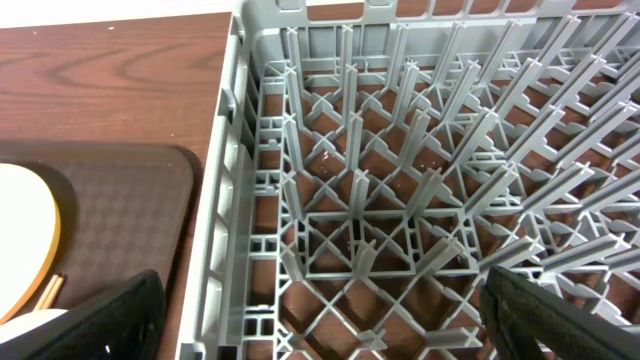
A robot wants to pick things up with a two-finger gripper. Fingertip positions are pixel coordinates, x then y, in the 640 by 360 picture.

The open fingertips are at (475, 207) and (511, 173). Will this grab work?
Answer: Yes

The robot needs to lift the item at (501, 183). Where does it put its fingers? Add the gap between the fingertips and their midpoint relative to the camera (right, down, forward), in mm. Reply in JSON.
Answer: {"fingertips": [[466, 168], [520, 210]], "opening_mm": 51, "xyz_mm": [141, 8, 259]}

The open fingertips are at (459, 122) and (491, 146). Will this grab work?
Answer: Yes

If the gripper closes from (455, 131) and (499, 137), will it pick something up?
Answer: Yes

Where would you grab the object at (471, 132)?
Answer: [[452, 141], [501, 124]]

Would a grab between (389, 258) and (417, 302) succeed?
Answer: No

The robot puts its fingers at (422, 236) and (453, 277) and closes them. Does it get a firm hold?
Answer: Yes

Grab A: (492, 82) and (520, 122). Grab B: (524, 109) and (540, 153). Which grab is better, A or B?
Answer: B

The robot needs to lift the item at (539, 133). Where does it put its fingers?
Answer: [[506, 128], [566, 133]]

